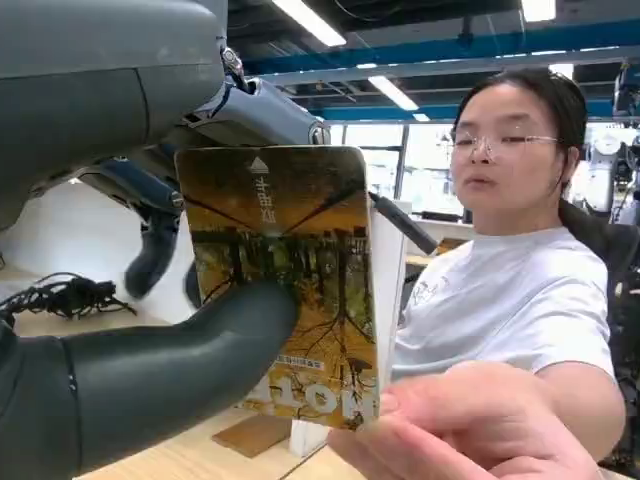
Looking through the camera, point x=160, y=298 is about 0.79 m away.
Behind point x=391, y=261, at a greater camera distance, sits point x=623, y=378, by 1.27 m.
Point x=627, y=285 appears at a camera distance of 1.73 m.
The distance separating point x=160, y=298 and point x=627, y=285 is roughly 1.77 m.
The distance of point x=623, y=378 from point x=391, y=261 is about 1.79 m.
